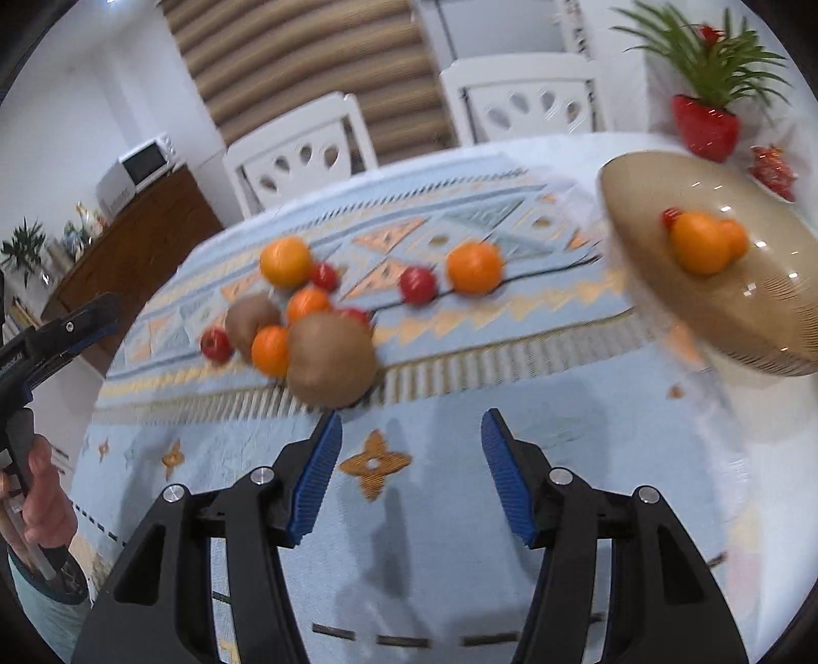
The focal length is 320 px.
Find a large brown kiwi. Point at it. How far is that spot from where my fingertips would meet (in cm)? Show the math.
Where the fingertips would meet: at (412, 424), depth ≈ 12.9 cm
Large brown kiwi: at (333, 365), depth ≈ 17.9 cm
Forward = object depth - fingertip depth = 17.9 - 12.9 = 5.0 cm
Right of the fingertips ≈ -4.5 cm
Down from the fingertips ≈ -2.0 cm
Straight-line distance = √(forward² + right² + down²) = √(5.0² + (-4.5)² + (-2.0)²) = 7.0 cm
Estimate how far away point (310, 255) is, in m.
0.302
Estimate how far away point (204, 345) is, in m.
0.258
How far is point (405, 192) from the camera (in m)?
0.394
